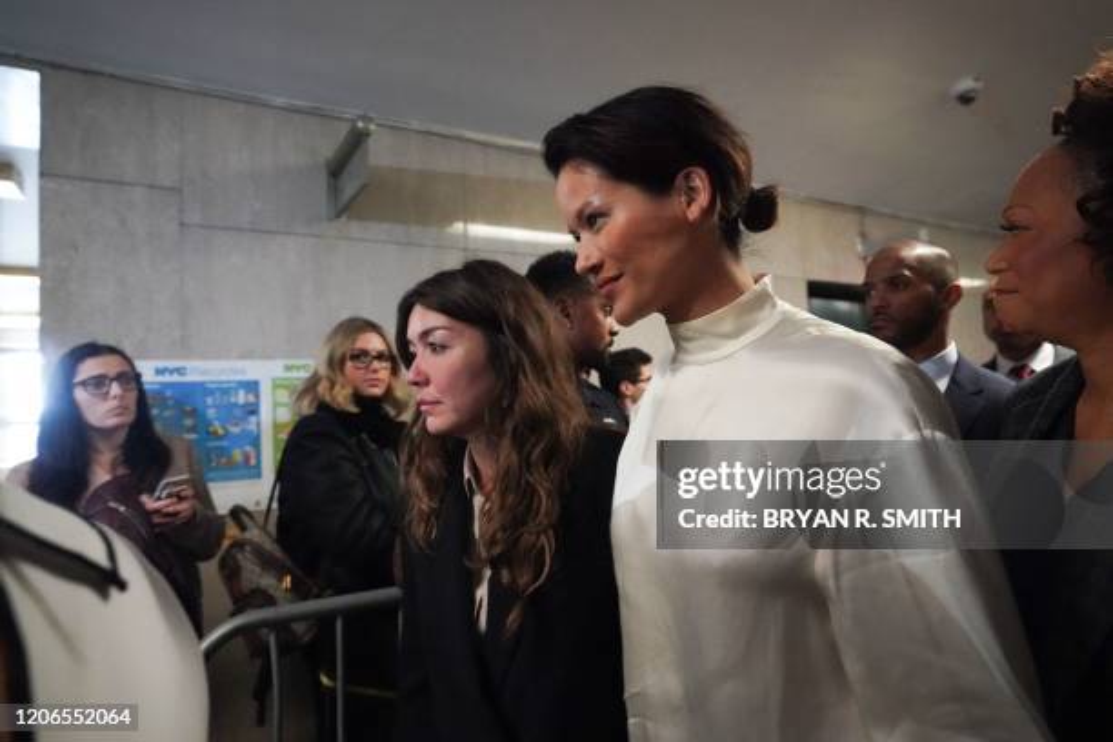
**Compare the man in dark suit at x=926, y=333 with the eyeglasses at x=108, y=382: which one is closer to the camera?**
Pretty sure it's the eyeglasses.

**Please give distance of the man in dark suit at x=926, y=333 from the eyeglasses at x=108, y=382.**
Straight line: 198 cm.

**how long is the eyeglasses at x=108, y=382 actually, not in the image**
It comes to about 11 cm.

